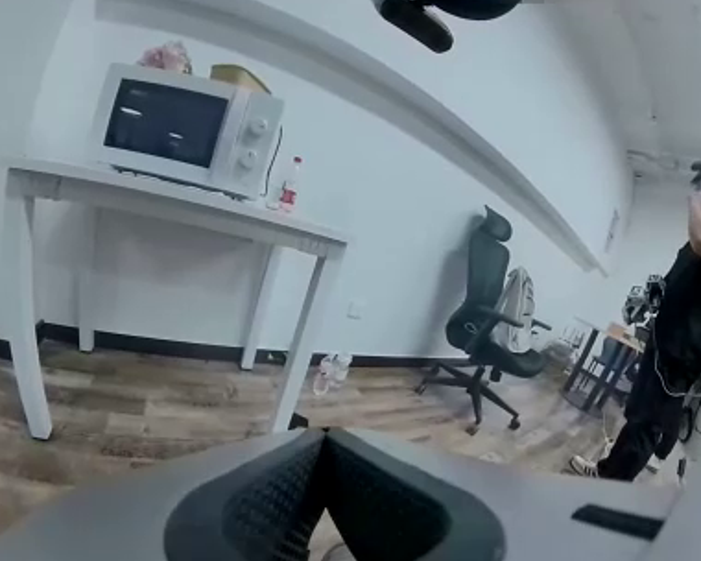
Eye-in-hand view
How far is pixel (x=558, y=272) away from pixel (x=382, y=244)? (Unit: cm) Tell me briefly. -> Around 232 cm, point to point.
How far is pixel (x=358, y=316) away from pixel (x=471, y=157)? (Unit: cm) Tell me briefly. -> Around 119 cm, point to point.
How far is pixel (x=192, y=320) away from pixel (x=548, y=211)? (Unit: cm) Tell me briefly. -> Around 264 cm, point to point.
